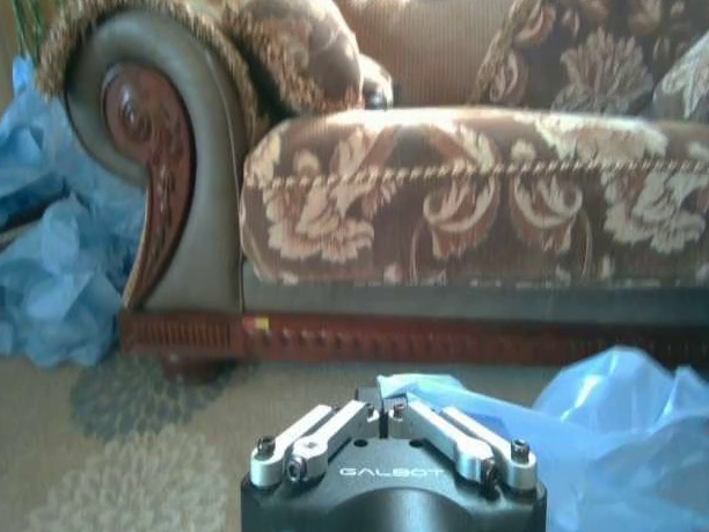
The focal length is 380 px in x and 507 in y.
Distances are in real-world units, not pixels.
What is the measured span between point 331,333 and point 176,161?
1.295 feet

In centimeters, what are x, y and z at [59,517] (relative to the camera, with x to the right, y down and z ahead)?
(-50.0, 32.0, 64.1)

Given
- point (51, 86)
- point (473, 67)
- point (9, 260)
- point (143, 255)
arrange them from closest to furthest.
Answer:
point (51, 86)
point (143, 255)
point (9, 260)
point (473, 67)

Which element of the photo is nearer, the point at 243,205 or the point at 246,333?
the point at 243,205

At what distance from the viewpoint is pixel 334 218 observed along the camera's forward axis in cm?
66.4

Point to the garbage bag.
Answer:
[634,430]

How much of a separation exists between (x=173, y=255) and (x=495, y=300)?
2.212 ft

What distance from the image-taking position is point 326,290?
31.46 inches

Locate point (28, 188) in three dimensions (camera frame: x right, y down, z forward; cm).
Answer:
(-90.1, -16.1, 105.5)

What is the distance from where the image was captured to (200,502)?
26.41 inches

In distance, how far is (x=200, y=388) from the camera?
88.7 cm

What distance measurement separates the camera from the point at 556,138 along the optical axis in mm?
681

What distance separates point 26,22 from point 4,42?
31.3 cm

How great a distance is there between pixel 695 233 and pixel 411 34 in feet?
3.369

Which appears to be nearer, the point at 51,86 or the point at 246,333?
the point at 51,86

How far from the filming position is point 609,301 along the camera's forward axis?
2.652ft

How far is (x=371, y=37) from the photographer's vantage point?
4.579 ft

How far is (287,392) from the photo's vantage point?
2.909ft
